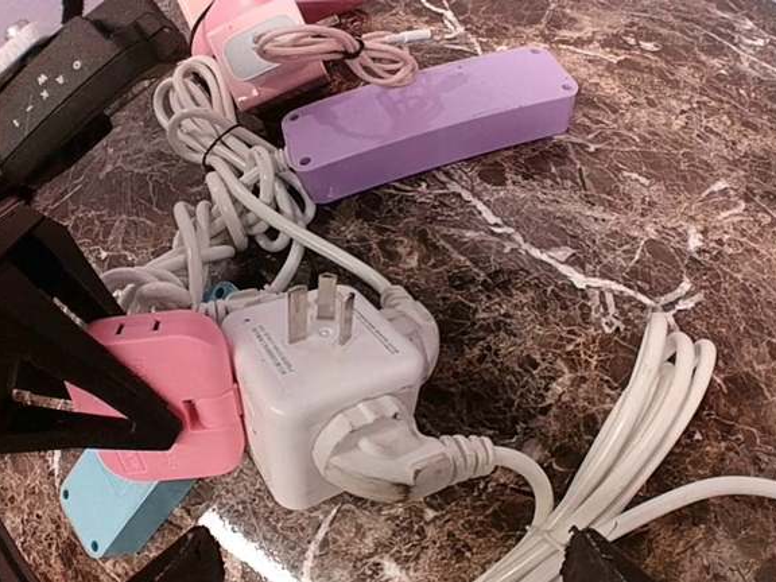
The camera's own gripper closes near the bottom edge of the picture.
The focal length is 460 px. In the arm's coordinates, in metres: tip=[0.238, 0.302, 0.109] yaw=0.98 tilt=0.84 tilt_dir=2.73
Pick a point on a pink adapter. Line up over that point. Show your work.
Pink adapter: pixel (177, 350)
Spot straight below the gripper: (442, 529)
Offset right in the picture: about -0.067 m
Offset up in the picture: about 0.054 m
Picture right, in the arm's axes = (cos(yaw), sin(yaw)) = (cos(0.98), sin(0.98)) = (0.557, 0.830)
Picture up, in the arm's axes = (-sin(yaw), cos(yaw)) = (-0.830, 0.557)
Move = offset right * picture right + offset up * picture up = -0.067 * (0.557, 0.830) + 0.054 * (-0.830, 0.557) = (-0.082, -0.026) m
New position = tip + move = (0.238, 0.302) + (-0.082, -0.026) = (0.156, 0.276) m
Distance to move = sqrt((-0.082)^2 + (-0.026)^2) = 0.086 m
Lined up to begin with (within 0.02 m)? 0.086 >= 0.02, so no
